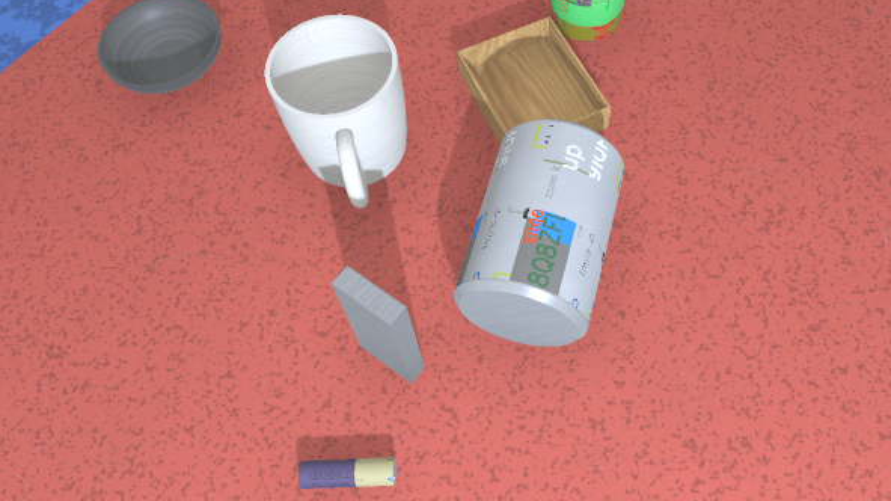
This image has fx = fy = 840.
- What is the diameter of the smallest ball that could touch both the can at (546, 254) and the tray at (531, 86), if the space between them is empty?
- ~0.3 inches.
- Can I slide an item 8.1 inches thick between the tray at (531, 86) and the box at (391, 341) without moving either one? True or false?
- False.
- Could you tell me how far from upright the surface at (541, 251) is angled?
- ~80°.
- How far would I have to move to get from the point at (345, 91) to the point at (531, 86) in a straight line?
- ~4.9 inches.
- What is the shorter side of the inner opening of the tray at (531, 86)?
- ~2.6 inches.
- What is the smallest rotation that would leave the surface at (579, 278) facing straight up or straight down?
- ~50°.
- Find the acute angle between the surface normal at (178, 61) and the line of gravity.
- ~0°.
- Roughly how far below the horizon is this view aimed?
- ~62°.
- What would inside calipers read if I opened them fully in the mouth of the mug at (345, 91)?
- ~2.8 inches.
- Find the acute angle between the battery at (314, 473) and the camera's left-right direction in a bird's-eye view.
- ~0°.
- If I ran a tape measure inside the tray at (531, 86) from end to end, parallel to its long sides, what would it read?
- ~3.3 inches.
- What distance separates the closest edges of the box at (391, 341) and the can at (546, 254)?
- ~1.2 inches.
